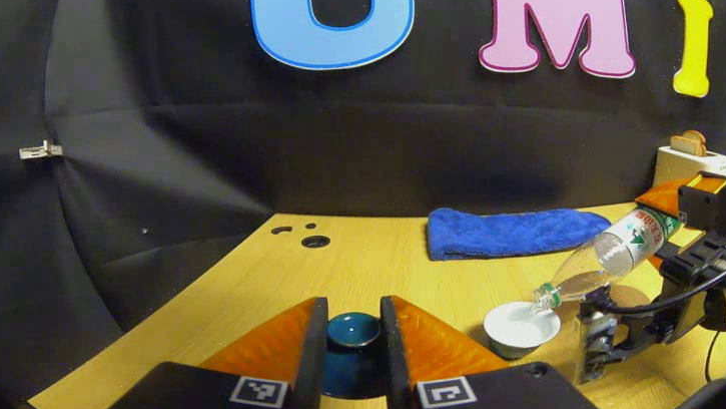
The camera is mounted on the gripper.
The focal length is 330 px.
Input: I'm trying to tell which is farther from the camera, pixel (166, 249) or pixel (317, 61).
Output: Pixel (166, 249).
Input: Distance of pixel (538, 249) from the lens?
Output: 49 centimetres.
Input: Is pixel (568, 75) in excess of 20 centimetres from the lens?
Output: Yes.
